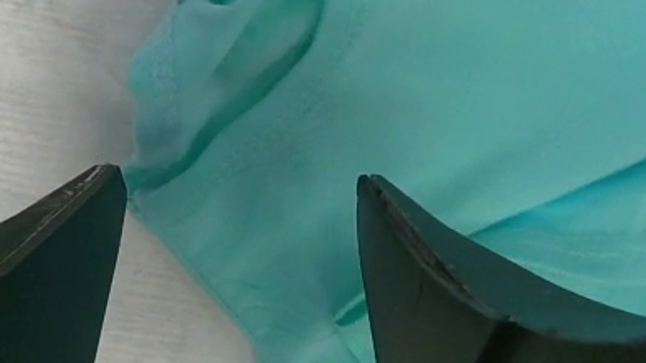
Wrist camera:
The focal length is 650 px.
- jaw tips to the teal cloth at 551,50 forward along the tool axis: 6.4 cm.
